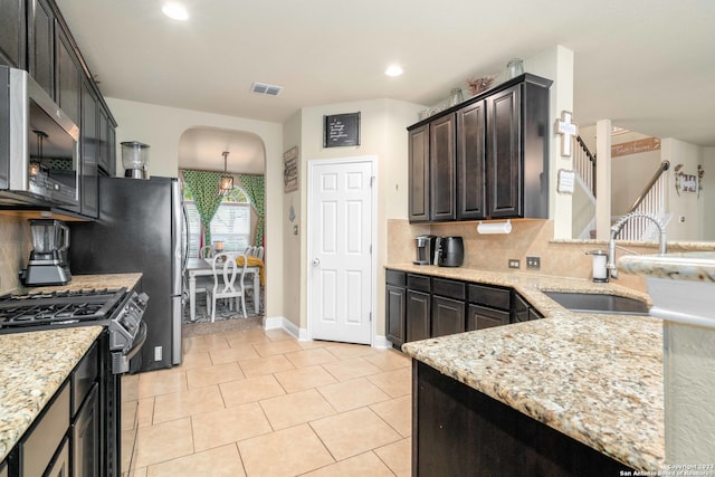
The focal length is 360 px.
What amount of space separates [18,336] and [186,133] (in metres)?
4.92

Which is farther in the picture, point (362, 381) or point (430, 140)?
point (430, 140)

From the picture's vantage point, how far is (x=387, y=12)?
2.31 m

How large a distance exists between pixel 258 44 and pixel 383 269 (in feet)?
7.60

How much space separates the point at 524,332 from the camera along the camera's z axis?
46.7 inches

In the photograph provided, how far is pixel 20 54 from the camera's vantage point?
1.43m

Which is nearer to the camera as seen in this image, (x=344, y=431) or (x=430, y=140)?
(x=344, y=431)

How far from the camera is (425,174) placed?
3.63 meters

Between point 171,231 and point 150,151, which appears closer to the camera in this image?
point 171,231

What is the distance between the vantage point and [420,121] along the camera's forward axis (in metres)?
3.66

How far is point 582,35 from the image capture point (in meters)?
2.60

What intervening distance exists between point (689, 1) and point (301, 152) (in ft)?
10.9

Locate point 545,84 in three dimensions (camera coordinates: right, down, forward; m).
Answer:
(1.45, -1.19, 2.75)

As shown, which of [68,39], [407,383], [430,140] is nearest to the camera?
[68,39]

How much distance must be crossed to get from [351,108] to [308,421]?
3.04 m

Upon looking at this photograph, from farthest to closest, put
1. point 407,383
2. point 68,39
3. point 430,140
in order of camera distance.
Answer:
1. point 430,140
2. point 407,383
3. point 68,39

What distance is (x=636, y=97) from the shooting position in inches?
153

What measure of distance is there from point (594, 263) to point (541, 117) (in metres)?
1.17

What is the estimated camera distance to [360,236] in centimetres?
382

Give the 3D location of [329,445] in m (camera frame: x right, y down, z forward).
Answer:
(-0.16, 1.18, 2.03)

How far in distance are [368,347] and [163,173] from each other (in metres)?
2.97

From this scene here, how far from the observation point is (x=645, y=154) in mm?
6449

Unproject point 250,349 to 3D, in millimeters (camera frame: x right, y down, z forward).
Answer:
(-1108, 1149, 3699)
